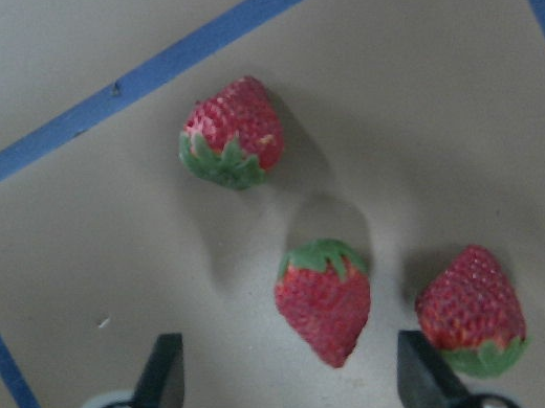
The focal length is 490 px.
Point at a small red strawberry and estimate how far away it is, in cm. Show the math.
Position in the image: (321, 290)
Edge pixels: (288, 252), (361, 330)
Span in pixels = √((361 − 288)² + (330 − 252)²) = 107 px
Actual span ≈ 3.3 cm
Depth = focal length × actual span / span in pixels = 490 × 3.3 / 107 = 15.1 cm
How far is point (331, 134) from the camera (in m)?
0.166
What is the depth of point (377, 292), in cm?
17.2
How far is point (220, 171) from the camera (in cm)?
14.7
